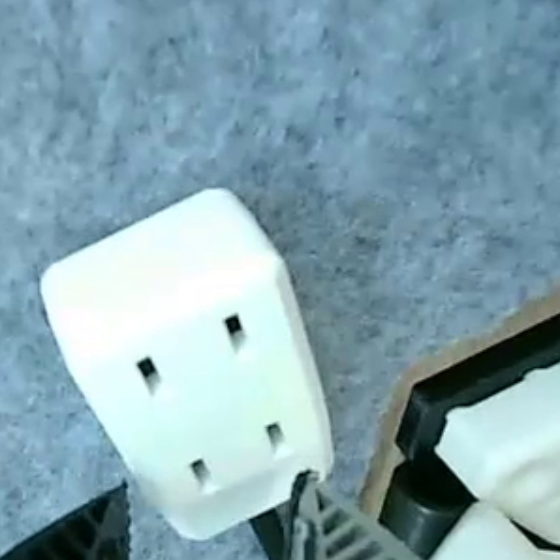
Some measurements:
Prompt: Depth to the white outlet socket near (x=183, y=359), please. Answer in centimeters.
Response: 11.2

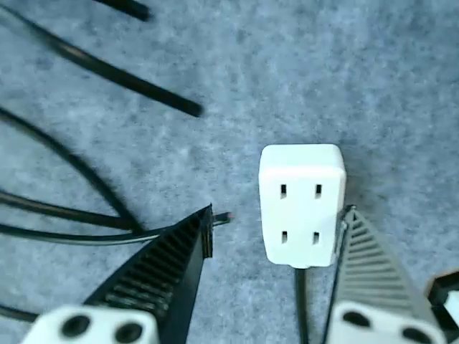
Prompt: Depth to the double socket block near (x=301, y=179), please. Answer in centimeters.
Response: 11.2

